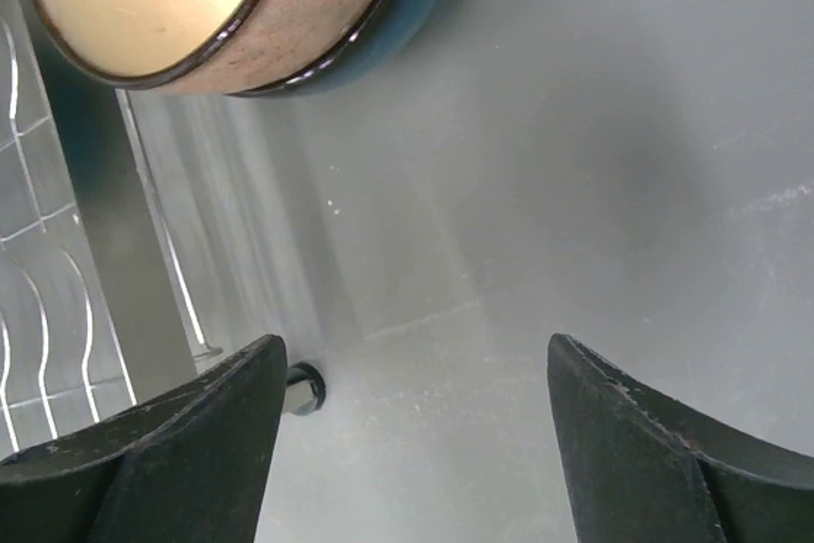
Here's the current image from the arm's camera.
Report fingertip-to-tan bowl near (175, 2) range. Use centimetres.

My estimate: 13.0 cm.

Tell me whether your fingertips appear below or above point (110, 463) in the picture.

The fingertips appear above point (110, 463) in the picture.

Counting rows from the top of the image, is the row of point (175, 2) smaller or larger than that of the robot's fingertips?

The row number is smaller for point (175, 2).

